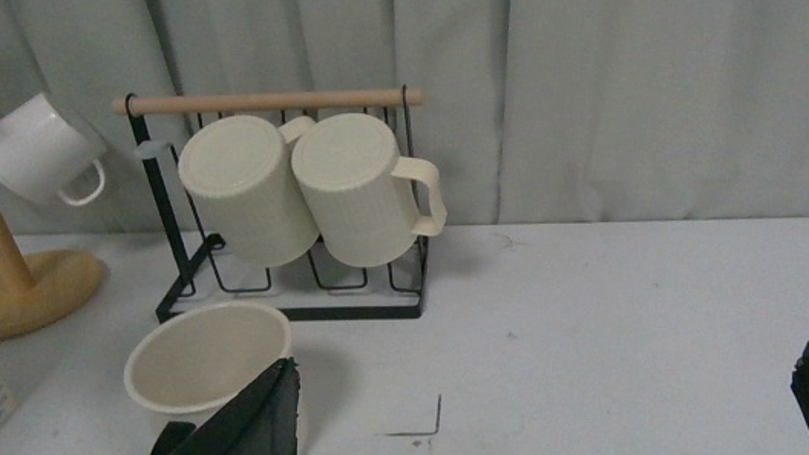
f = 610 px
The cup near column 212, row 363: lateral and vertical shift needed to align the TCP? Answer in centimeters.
18.8 cm left, then 22.3 cm down.
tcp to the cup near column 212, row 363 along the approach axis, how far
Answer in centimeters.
23.8 cm.
